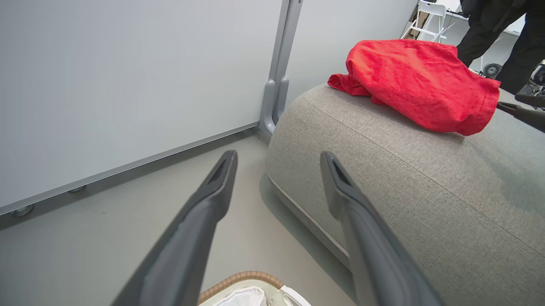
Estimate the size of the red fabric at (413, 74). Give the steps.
Physical span ≈ 23.8 cm
Opposite edges: (352, 48), (494, 110)
Apparent span = √((494 - 352)² + (110 - 48)²) = 155 px
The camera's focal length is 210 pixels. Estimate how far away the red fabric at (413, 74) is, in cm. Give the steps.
Depth = focal length · physical span / apparent span = 210 · 23.8 / 155 = 32.2 cm
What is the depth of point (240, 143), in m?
0.761
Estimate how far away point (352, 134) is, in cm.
34.7
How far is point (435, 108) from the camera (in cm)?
31.4
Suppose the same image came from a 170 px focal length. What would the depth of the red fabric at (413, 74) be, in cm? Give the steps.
Depth = focal length · physical span / apparent span = 170 · 23.8 / 155 = 26.1 cm
